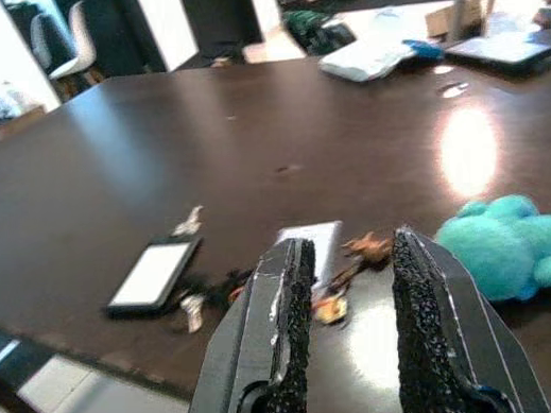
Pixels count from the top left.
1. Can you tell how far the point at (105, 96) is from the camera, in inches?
39.8
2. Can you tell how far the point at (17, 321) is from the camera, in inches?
16.4
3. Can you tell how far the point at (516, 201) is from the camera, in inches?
11.7
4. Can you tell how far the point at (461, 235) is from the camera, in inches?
11.1
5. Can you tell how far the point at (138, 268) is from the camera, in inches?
16.7
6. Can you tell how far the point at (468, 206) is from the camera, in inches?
12.4
